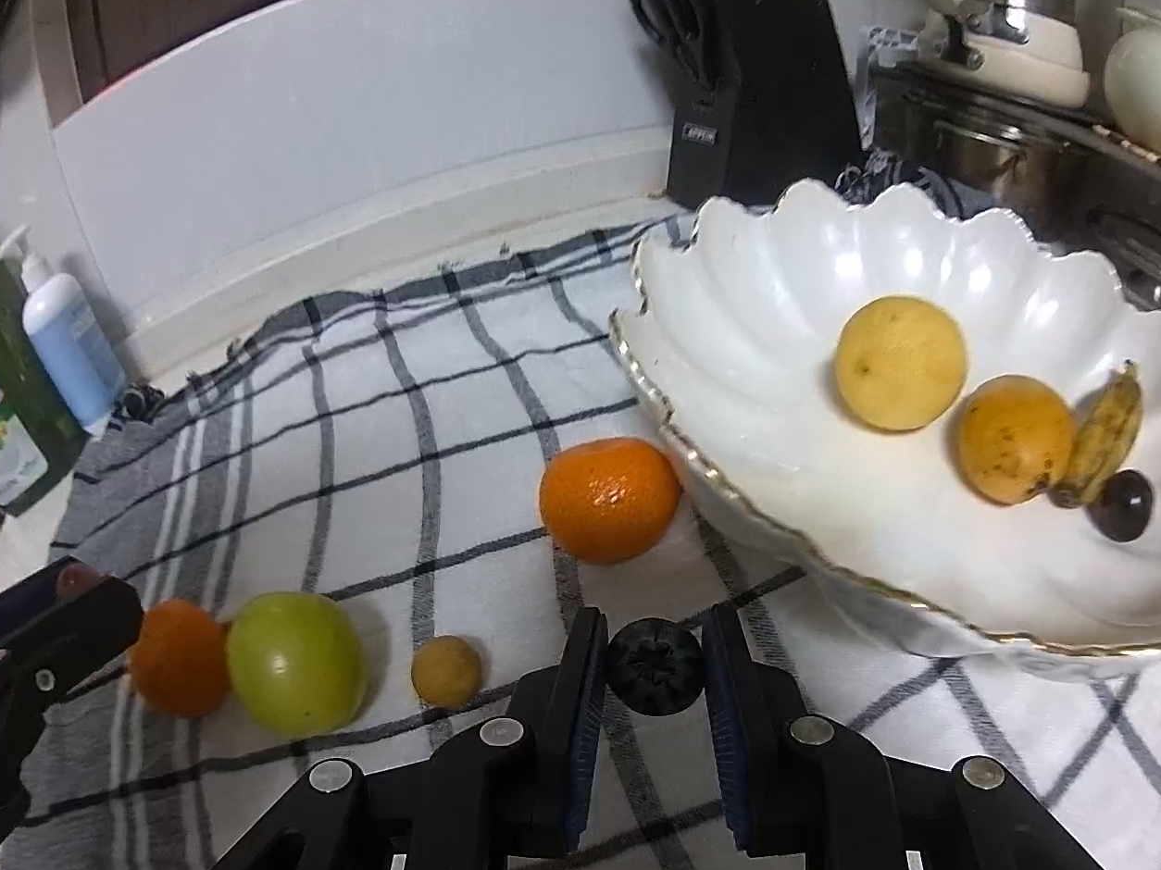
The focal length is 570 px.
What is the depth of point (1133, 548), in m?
0.17
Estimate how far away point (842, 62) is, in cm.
35.4
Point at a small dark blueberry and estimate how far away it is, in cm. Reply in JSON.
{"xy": [655, 665], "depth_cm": 11.3}
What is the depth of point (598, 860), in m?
0.13
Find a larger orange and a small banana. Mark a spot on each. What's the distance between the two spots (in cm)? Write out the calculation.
Larger orange: pixel (610, 499), depth ≈ 18.1 cm
Small banana: pixel (1108, 429), depth ≈ 18.5 cm
Offset in the image plane ≈ 20.8 cm
Depth offset = 18.5 − 18.1 = 0.4 cm
Distance = √(offset in the image plane² + depth offset²) = √(20.8² + 0.4²) = 20.8 cm
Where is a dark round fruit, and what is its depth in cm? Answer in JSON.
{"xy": [1124, 506], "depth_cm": 16.7}
